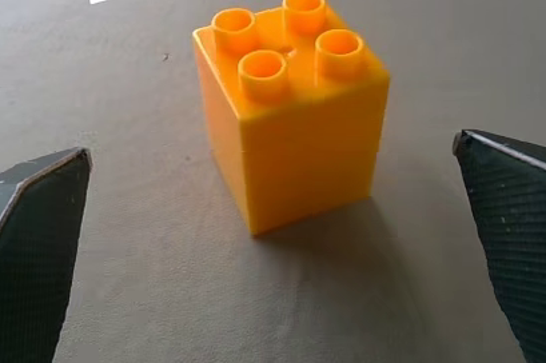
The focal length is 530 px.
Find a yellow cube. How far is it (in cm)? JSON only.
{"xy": [294, 84], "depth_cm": 10.5}
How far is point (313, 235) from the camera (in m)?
0.120
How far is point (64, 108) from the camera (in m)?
0.161
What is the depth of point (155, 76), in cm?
16.8
